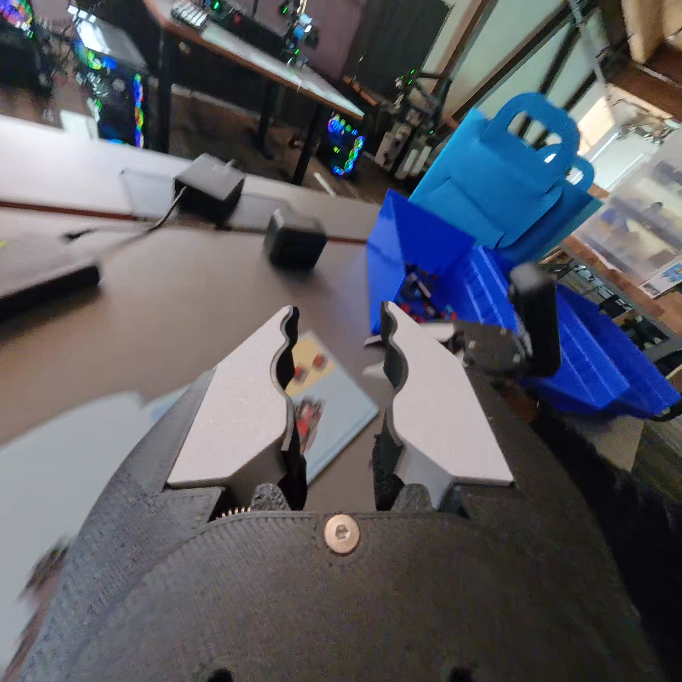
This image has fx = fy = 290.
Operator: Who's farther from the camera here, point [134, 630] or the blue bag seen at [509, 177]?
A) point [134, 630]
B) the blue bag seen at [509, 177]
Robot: B) the blue bag seen at [509, 177]
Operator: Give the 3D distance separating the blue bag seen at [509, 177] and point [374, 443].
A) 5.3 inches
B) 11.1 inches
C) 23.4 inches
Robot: C) 23.4 inches
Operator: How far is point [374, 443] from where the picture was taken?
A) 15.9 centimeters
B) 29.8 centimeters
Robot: B) 29.8 centimeters
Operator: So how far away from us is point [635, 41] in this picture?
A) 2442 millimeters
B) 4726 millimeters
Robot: B) 4726 millimeters
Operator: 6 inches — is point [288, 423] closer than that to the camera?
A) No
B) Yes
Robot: B) Yes
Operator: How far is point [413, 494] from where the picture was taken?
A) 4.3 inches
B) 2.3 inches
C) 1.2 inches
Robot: B) 2.3 inches
